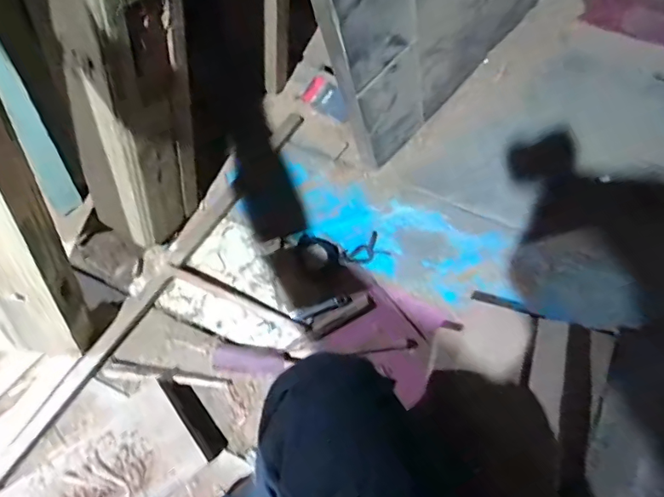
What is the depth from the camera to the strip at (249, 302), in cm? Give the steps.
Opposite edges: (171, 266), (309, 329)
Actual size parallel to the image plane ~ 23.8 cm
Apparent size = sqrt((309 - 171)**2 + (329 - 266)**2) = 152 px
Focal length ~ 480 px
Depth = focal length * actual size / apparent size = 480 * 23.8 / 152 = 75.2 cm
